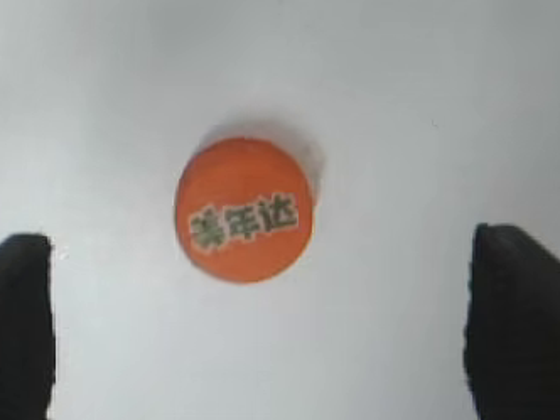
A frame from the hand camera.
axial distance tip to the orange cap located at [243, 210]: 37 millimetres.
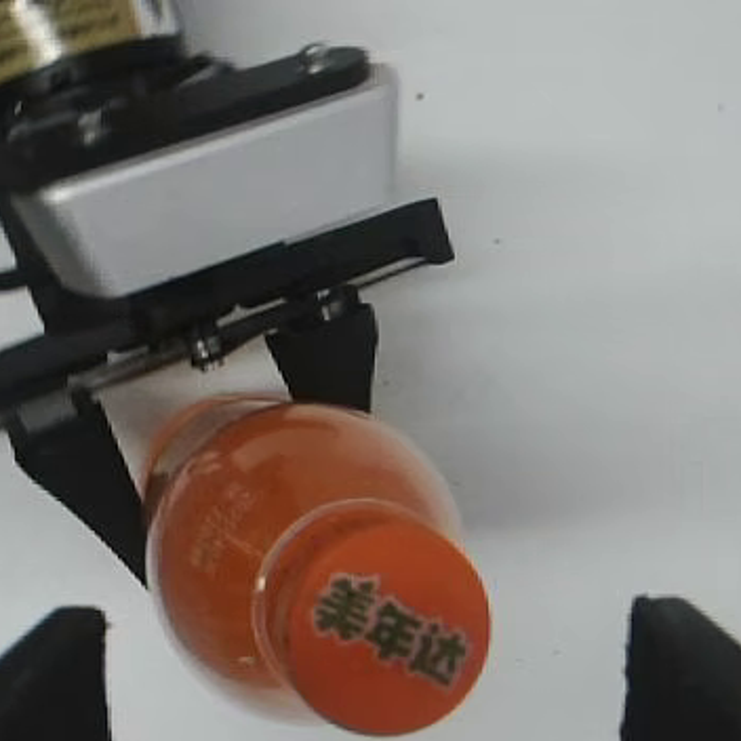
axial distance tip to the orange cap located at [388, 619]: 18 millimetres.
